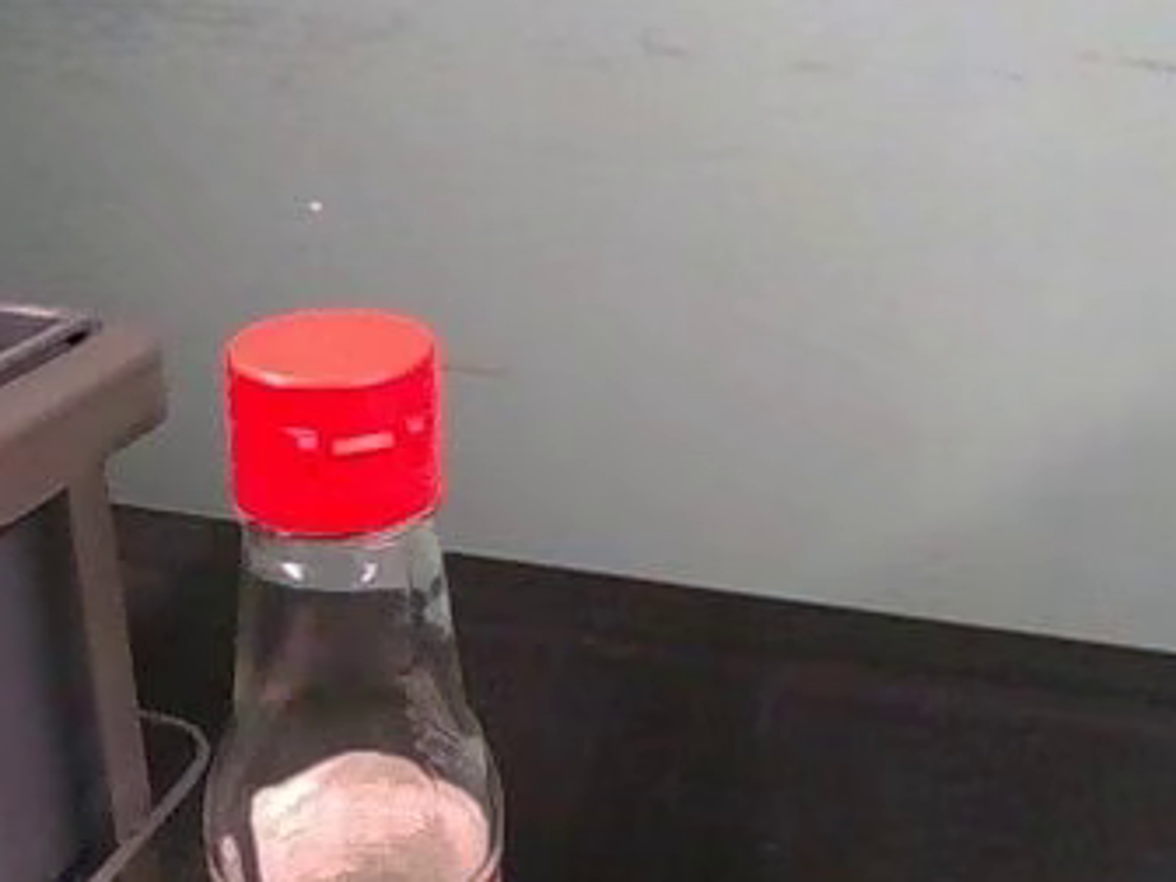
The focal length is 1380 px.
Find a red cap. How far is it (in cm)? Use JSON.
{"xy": [334, 390], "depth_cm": 17.3}
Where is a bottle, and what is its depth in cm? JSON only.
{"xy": [348, 789], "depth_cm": 20.0}
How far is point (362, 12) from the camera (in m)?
0.723
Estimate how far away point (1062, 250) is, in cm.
67.6
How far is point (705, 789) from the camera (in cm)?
37.5
